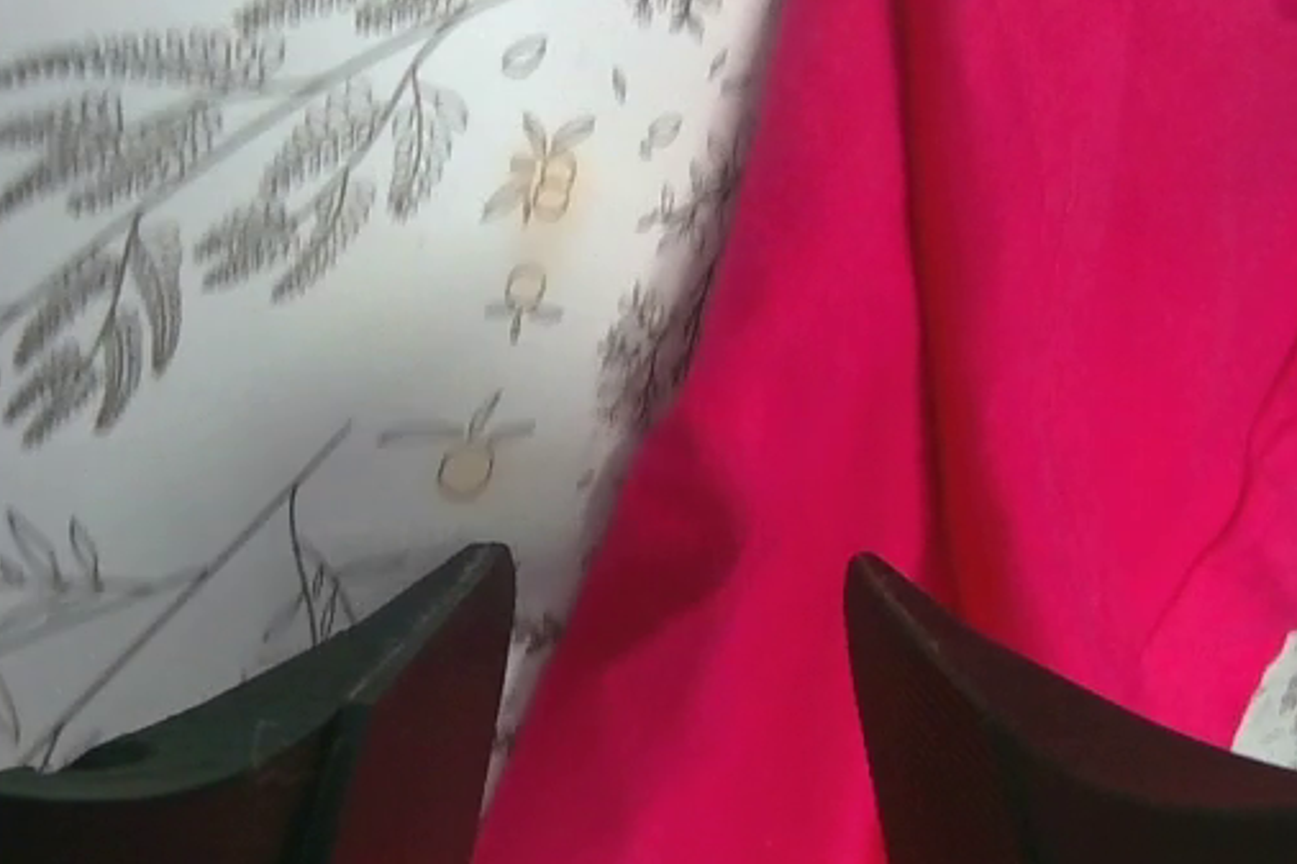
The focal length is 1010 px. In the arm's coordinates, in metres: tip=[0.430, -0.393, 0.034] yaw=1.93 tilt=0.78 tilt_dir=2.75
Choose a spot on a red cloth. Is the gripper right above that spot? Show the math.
Red cloth: at (1095, 93)
Spot straight below the gripper: (632, 543)
Gap right in the image ≈ 0.075 m
Gap up in the image ≈ 0.067 m
Image right, in the arm's axes = (cos(yaw), sin(yaw)) = (cos(1.93), sin(1.93)) = (-0.352, 0.936)
Image up, in the arm's axes = (-sin(yaw), cos(yaw)) = (-0.936, -0.352)
Move = gap right × image right + gap up × image up = 0.075 × (-0.352, 0.936) + 0.067 × (-0.936, -0.352) = (-0.089, 0.047) m
New position = tip + move = (0.430, -0.393) + (-0.089, 0.047) = (0.341, -0.346) m
Distance to move = √((-0.089)² + 0.047²) = 0.101 m
Lined up (within 0.02 m)? 0.101 ≥ 0.02, so no
